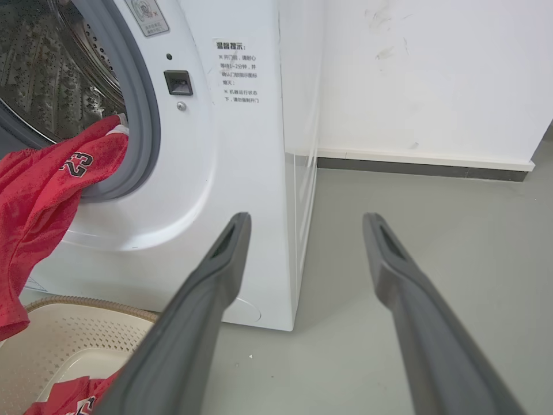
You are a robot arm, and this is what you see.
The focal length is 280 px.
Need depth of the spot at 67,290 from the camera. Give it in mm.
About 587 millimetres.
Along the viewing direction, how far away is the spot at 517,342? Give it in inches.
About 19.7 inches.
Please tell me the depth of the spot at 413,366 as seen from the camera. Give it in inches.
About 2.7 inches.
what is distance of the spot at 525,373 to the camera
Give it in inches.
About 18.1 inches.
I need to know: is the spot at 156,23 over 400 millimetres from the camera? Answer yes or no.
No.
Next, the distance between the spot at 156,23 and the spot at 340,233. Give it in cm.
About 61.9 centimetres.
